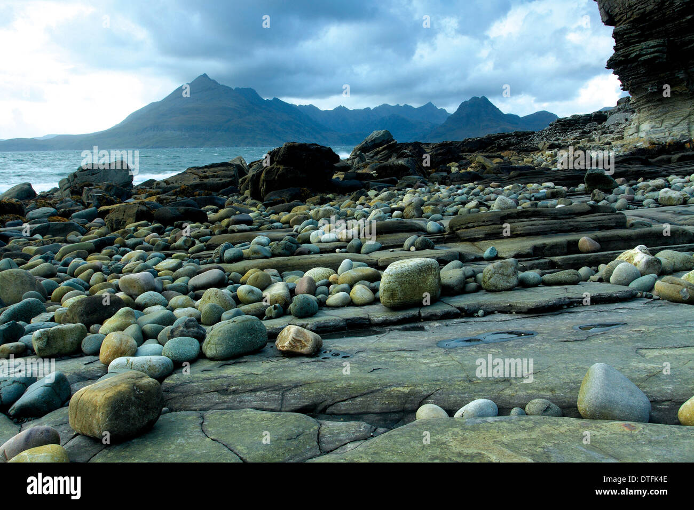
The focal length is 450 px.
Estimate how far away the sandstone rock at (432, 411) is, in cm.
220.5
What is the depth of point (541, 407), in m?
2.156
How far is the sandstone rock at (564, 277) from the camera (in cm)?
437.9
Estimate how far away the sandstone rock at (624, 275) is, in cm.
416.8
